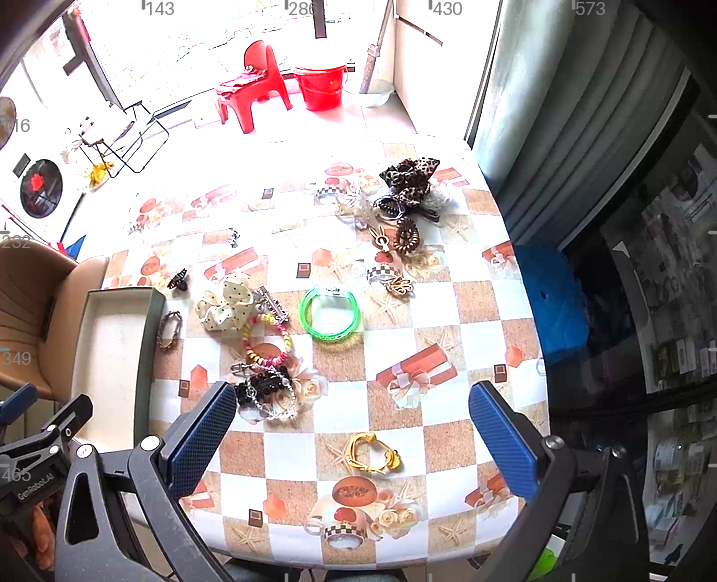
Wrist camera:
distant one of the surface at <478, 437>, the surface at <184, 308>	The surface at <184, 308>.
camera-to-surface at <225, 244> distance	416 millimeters.
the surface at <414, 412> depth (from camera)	316 millimeters.
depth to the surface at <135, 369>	337 millimeters.
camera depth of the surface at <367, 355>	345 millimeters.
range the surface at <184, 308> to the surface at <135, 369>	138 millimeters.
